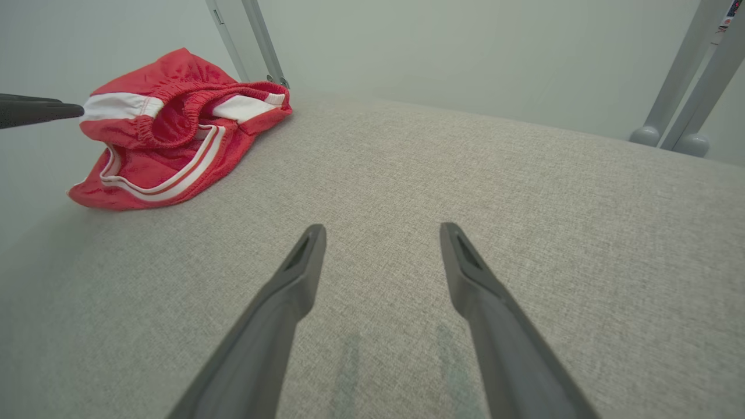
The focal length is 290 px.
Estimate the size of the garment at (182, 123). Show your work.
Real size ≈ 22.6 cm
Opposite edges: (93, 167), (270, 82)
Apparent size = sqrt((270 - 93)^2 + (167 - 82)^2) = 196 px
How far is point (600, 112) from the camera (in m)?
0.504
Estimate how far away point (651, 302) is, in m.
0.143
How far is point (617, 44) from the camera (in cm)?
43.3
